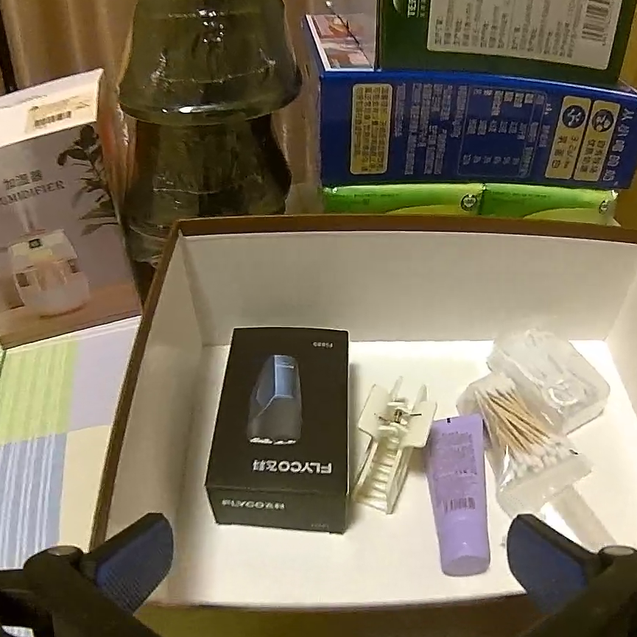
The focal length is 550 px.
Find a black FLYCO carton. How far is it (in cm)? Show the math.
Location: (280, 431)
Edges: (214, 427), (347, 431)
Size in the image = √((347 - 214)² + (431 - 427)²) = 133 px
Real size ≈ 7.9 cm
Distance = focal length × real size / size in the image = 550 × 7.9 / 133 = 32.7 cm
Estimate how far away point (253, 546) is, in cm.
31.8
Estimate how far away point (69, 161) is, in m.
0.321
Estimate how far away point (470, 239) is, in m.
0.354
